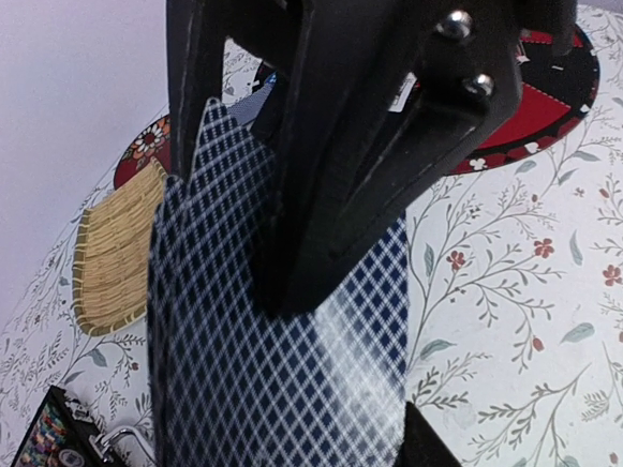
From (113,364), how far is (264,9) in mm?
362

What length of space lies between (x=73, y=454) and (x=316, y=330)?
35.1 cm

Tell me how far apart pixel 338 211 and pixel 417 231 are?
24.4cm

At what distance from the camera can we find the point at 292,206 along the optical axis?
0.06m

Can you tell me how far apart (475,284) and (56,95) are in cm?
56.4

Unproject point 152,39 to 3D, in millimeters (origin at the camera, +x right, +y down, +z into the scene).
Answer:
(-258, -315, 498)

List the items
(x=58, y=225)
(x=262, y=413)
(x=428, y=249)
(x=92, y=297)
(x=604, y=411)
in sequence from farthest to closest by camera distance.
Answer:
(x=58, y=225) > (x=92, y=297) > (x=428, y=249) > (x=604, y=411) > (x=262, y=413)

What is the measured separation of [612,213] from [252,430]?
12.71 inches

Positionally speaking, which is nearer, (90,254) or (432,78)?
(432,78)

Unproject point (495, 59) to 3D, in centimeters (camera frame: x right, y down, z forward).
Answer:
(3.6, -3.4, 6.0)

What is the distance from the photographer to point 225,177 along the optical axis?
0.07 metres

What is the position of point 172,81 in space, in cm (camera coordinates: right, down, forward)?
(-3.4, -3.7, 8.0)

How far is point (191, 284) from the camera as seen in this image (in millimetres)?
61

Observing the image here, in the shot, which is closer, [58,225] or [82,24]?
[82,24]

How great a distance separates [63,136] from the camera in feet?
1.45

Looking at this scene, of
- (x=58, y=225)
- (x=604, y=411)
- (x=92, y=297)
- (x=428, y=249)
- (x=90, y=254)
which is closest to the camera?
(x=604, y=411)

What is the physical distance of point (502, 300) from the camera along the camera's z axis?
24.0 centimetres

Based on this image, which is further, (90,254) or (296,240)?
(90,254)

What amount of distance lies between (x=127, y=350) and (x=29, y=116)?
0.36 m

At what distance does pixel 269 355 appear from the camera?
67mm

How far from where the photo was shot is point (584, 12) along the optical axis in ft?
1.24

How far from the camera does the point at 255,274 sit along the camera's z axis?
0.07 meters

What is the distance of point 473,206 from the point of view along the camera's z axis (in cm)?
28.6
